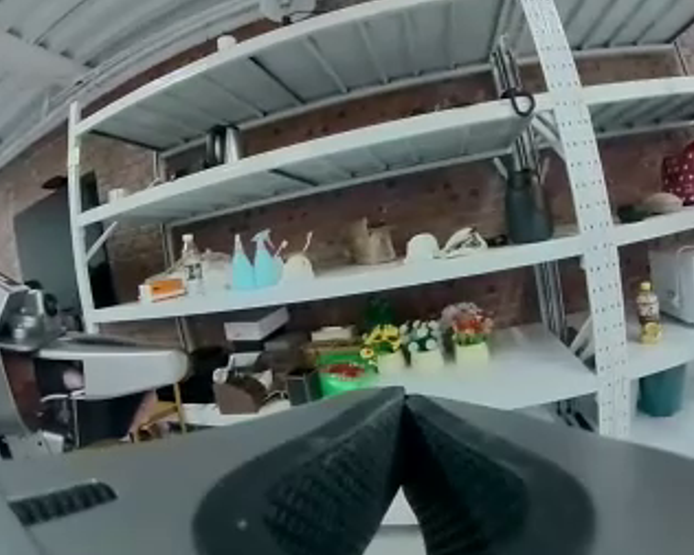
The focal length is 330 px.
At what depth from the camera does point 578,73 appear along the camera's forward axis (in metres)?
1.170

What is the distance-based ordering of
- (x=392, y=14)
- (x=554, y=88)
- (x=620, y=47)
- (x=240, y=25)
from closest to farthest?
1. (x=554, y=88)
2. (x=392, y=14)
3. (x=620, y=47)
4. (x=240, y=25)

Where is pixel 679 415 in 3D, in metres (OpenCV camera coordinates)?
(1.295, 0.623, 0.916)

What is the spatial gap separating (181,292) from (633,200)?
2110 millimetres

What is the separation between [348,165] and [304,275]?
1.570 ft

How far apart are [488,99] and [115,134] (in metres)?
1.867

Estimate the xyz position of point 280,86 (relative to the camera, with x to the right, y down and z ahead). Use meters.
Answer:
(-0.314, -0.811, 1.307)

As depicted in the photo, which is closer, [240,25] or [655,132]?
[655,132]

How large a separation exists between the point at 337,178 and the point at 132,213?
91.6 centimetres

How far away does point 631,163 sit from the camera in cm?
117.6

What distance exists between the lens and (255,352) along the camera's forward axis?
1.522 meters

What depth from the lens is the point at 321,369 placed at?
125.5 centimetres

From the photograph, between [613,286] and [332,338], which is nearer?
[613,286]

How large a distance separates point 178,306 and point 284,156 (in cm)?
65.1

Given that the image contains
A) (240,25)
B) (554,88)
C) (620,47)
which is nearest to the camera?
(554,88)

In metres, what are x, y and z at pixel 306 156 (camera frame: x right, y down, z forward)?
(-0.128, -0.354, 0.954)

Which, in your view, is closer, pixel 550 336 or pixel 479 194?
pixel 550 336

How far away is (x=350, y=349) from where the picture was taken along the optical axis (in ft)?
4.561

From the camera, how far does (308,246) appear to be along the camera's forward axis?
172.0 cm

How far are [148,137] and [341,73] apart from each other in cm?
110.1

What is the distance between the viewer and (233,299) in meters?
1.097

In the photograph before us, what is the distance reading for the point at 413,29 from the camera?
988mm

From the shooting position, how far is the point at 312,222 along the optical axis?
1.687 m
